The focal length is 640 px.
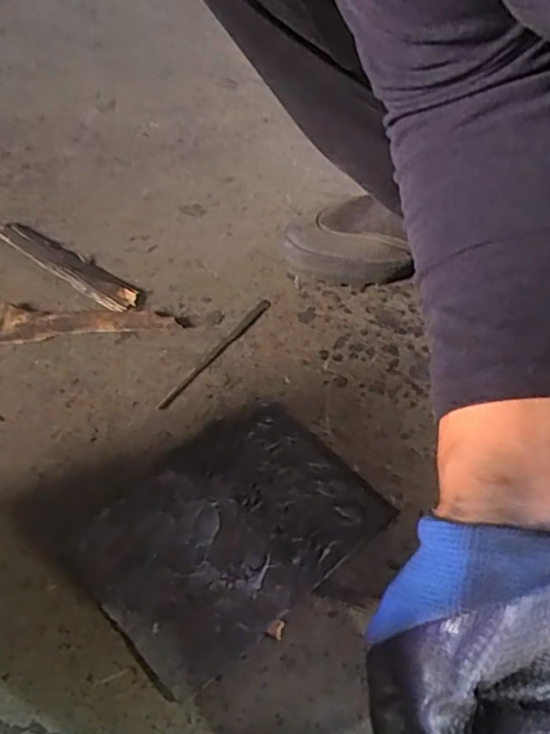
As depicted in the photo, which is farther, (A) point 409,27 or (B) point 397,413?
(B) point 397,413

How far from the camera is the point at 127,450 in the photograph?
1.561 feet

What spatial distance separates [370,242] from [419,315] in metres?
0.080

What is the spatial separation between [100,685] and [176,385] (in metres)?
0.233

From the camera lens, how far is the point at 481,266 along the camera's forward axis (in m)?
0.314

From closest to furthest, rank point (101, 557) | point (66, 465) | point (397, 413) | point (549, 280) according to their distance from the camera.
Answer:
point (549, 280)
point (101, 557)
point (66, 465)
point (397, 413)

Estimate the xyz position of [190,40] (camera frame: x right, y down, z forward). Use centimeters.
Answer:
(-12.0, -46.5, 93.7)

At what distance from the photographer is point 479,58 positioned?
0.322 metres

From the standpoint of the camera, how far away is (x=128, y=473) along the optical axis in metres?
0.462

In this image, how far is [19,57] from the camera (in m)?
0.867

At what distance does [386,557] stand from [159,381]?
0.227 metres

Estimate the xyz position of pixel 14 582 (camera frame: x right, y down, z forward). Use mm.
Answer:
(-167, 138, 401)

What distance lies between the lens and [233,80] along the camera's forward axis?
865mm

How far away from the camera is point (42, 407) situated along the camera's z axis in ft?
1.625

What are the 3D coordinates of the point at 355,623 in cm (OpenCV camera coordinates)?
(5.2, 16.4, 40.2)

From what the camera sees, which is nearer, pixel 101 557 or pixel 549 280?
pixel 549 280

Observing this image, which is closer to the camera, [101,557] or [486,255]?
[486,255]

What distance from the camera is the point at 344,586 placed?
416 millimetres

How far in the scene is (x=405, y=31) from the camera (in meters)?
0.314

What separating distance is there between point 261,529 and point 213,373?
0.150 metres

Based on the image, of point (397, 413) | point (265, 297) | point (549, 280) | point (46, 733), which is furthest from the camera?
point (265, 297)

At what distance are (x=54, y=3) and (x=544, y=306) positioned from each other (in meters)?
0.975

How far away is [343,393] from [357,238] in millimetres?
150
